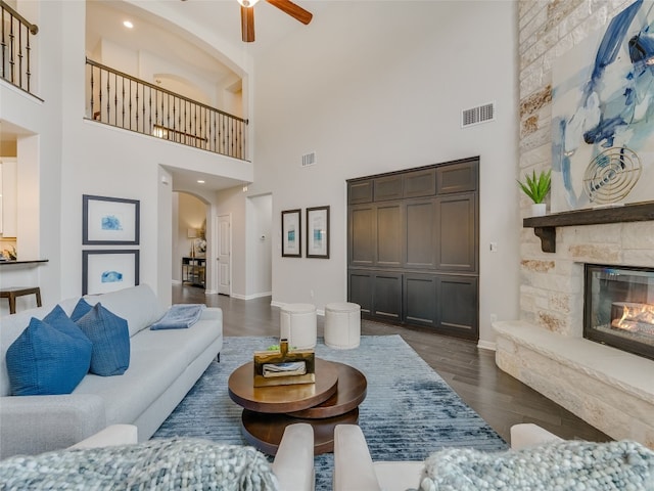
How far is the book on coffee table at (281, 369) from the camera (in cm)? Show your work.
Edge pixels: (262, 371), (305, 368)
Physical size: about 28.5 cm
Apparent size = sqrt((305 - 262)^2 + (371 - 368)^2) = 43 px
Focal length: about 300 px
Distance = focal length * physical size / apparent size = 300 * 28.5 / 43 = 198.8 cm
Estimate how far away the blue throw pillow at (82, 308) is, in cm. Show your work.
Edge pixels: (87, 302), (72, 320)
Physical size: about 17.2 cm
Apparent size = sqrt((87 - 72)^2 + (320 - 302)^2) = 23 px
Distance = focal length * physical size / apparent size = 300 * 17.2 / 23 = 224.3 cm
